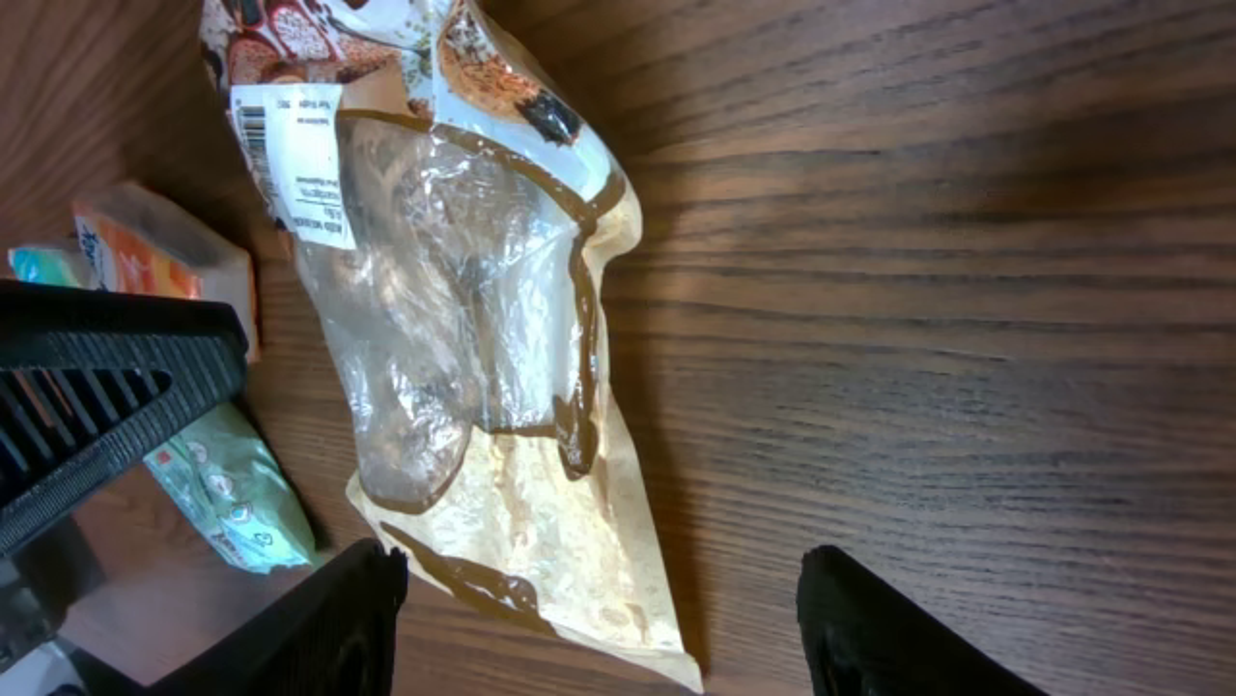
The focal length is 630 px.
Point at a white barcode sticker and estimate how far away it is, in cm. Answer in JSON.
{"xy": [280, 113], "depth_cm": 15.7}
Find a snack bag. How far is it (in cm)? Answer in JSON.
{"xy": [445, 184], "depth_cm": 14.1}
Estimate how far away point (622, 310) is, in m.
0.17
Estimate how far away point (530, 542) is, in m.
0.18
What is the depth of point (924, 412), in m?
0.14
